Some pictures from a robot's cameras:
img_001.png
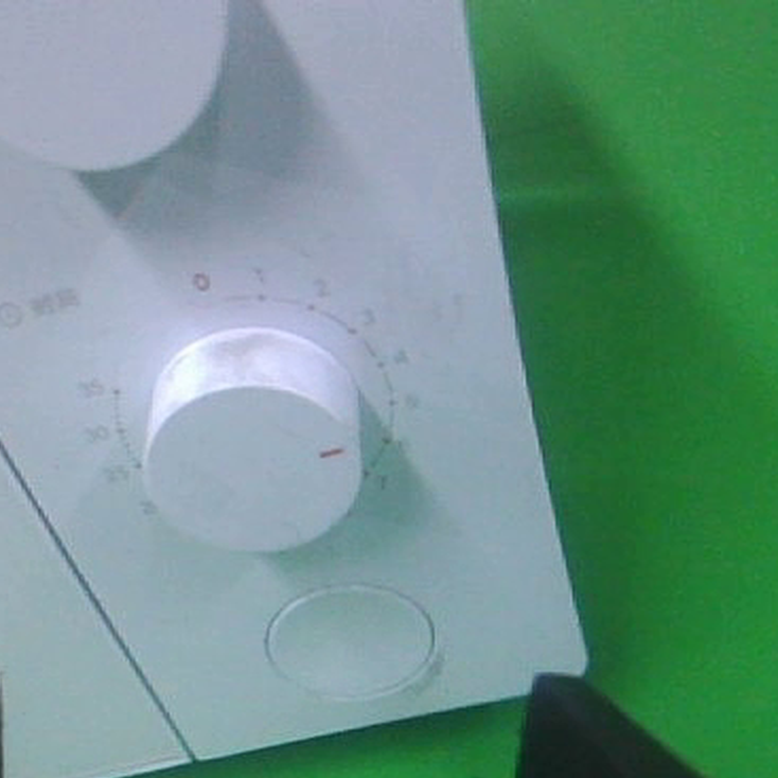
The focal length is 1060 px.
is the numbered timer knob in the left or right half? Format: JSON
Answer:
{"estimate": "left"}
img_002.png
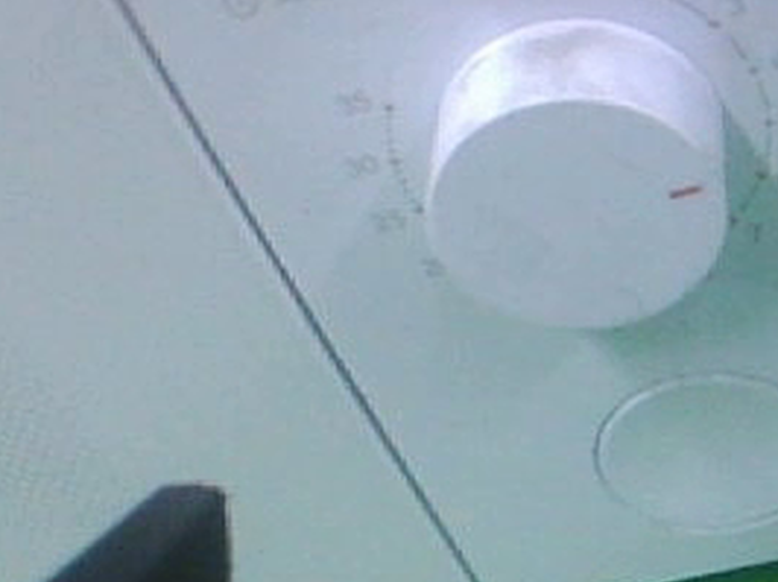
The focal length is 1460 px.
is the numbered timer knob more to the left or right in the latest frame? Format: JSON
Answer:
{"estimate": "right"}
